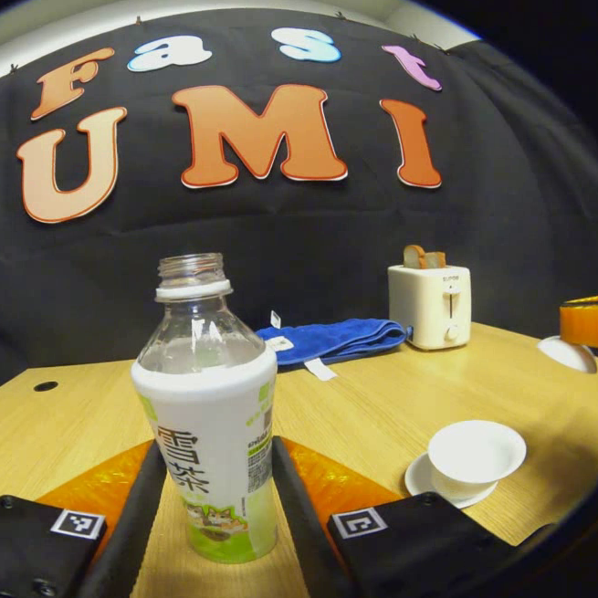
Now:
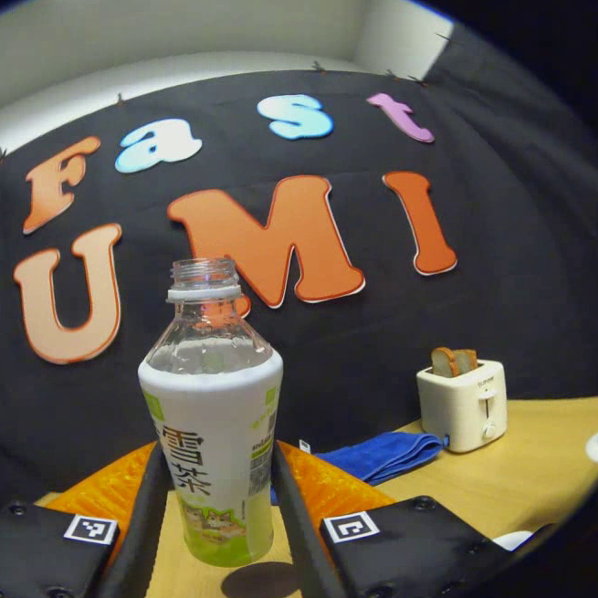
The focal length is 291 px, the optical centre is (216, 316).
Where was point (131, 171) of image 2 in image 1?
[141, 70]
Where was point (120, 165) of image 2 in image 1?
[131, 66]
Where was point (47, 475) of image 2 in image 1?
[25, 347]
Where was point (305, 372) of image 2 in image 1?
[279, 244]
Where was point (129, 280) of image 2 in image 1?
[128, 149]
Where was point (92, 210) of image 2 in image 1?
[101, 98]
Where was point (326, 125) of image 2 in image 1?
[334, 55]
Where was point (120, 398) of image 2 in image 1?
[107, 258]
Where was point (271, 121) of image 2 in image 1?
[282, 45]
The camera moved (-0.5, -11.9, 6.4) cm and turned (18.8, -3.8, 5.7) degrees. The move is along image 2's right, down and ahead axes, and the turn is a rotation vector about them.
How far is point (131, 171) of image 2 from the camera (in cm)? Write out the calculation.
Match in image 1: (141, 70)
Lens distortion: too large to triangulate
Estimated depth ≈ 66.9 cm
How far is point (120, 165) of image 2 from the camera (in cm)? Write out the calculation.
Match in image 1: (131, 66)
Lens distortion: too large to triangulate
Estimated depth ≈ 68.2 cm
